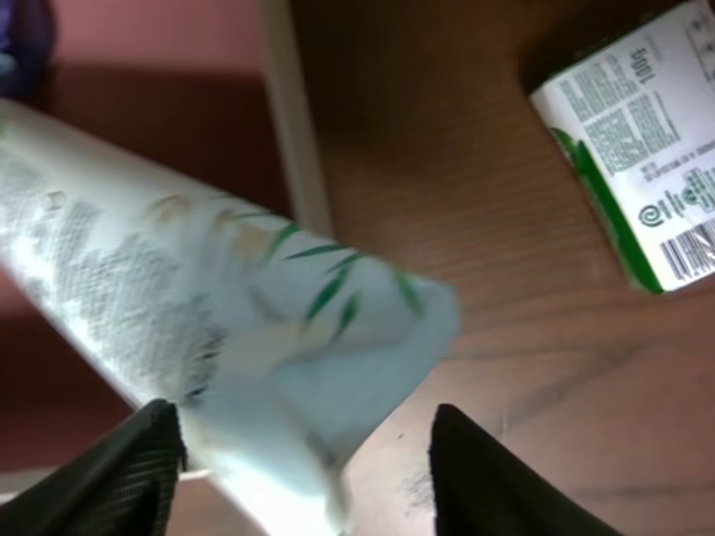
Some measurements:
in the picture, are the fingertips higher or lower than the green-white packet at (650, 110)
Lower.
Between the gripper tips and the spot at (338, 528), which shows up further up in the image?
The gripper tips.
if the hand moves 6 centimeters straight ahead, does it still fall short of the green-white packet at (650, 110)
Yes.
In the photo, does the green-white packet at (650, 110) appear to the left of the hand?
No.
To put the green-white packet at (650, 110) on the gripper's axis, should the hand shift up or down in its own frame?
Up.
